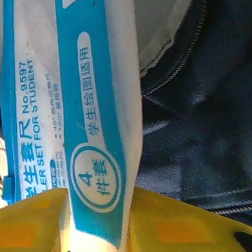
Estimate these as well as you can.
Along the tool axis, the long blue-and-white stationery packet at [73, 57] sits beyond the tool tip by 1.6 cm.
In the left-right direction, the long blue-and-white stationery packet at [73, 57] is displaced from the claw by 0.6 cm to the left.
